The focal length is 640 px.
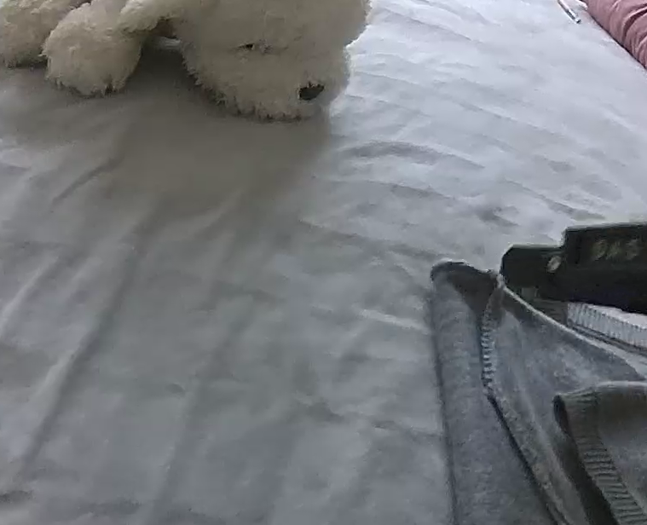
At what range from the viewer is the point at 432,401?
256 mm

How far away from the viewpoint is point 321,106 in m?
0.44

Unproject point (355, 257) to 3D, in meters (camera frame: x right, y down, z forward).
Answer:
(0.015, -0.002, 0.318)

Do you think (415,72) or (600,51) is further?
(600,51)

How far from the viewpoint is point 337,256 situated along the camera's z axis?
12.44 inches

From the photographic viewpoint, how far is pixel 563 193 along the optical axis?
447mm

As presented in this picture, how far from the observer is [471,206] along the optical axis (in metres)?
0.39

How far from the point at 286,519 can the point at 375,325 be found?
0.11m

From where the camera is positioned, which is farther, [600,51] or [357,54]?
[600,51]

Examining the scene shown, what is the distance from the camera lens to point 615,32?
3.262 ft

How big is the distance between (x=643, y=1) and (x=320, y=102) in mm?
792

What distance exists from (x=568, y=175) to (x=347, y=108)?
17.7 cm

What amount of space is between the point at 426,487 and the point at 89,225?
19.3 centimetres

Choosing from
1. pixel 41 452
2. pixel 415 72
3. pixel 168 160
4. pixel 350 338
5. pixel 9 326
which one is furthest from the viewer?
pixel 415 72

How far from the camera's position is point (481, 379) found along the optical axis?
25.9 cm

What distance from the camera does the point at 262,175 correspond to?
1.169 ft

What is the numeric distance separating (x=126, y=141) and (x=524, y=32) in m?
0.66

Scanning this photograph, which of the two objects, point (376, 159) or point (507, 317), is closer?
point (507, 317)

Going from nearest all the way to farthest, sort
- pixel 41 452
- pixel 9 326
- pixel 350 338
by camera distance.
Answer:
pixel 41 452 < pixel 9 326 < pixel 350 338

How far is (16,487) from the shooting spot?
18.1 cm

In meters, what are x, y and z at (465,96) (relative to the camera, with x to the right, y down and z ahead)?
(0.121, -0.150, 0.542)

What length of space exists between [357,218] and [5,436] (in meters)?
0.21

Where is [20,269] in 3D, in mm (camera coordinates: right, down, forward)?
(-131, -3, 257)
